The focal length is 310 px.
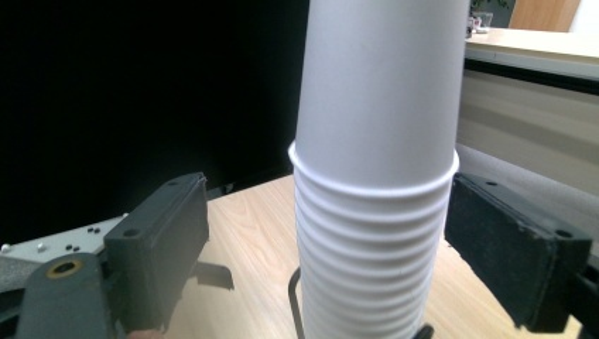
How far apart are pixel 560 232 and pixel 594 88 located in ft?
3.480

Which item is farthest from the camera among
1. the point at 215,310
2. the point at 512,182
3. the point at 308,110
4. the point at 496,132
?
the point at 512,182

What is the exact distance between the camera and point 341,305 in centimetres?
17.9

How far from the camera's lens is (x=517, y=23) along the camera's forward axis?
10.209 feet

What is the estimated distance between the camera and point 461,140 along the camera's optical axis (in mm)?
1588

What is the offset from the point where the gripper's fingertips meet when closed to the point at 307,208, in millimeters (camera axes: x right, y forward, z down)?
(-4, 52, 14)

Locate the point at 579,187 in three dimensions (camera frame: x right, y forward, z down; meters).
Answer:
(1.114, 1.209, 0.073)

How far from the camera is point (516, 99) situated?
1.327 meters

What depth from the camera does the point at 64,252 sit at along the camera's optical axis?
0.242 m

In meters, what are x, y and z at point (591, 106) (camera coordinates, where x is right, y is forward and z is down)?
(1.077, 1.126, -0.230)

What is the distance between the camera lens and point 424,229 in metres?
0.151

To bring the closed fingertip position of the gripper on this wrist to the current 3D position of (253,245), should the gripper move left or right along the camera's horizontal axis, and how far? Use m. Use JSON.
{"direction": "left", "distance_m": 0.077}

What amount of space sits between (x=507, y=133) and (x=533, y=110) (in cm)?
13.7

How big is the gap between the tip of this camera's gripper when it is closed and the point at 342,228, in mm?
48

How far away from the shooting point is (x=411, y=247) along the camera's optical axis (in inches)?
6.07

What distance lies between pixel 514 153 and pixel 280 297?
1431 millimetres

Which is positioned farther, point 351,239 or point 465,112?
point 465,112

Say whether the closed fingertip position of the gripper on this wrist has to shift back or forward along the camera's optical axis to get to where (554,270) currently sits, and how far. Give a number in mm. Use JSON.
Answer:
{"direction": "back", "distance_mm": 47}

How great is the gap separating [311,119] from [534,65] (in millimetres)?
1442

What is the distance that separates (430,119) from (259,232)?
0.394m

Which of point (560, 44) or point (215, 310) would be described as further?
point (560, 44)

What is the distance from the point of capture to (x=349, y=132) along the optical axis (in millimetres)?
132

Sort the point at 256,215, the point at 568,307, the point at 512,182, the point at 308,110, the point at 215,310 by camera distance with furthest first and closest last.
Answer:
1. the point at 512,182
2. the point at 256,215
3. the point at 215,310
4. the point at 308,110
5. the point at 568,307

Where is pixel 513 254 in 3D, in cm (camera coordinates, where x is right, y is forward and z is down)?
(5.2, 7.3, 2.1)

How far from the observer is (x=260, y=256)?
44.1cm

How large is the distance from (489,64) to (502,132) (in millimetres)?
519

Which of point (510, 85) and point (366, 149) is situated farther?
point (510, 85)
